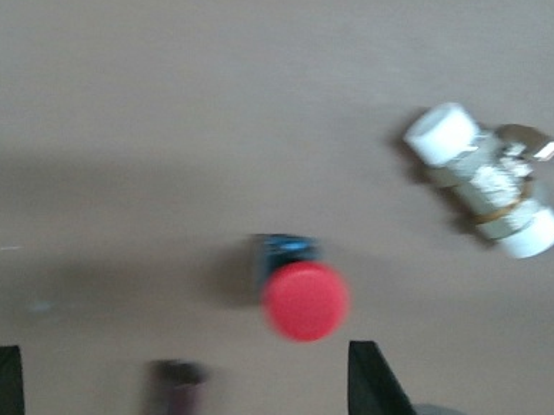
Prompt: How big is the sideways gap from the hand to the red button, and which way? Answer in mm.
Response: Just about 49 millimeters right.

Prompt: In the approach direction, what's the distance between the fingertips and the red button? Answer in mm.
Response: Looks like 94 millimeters.

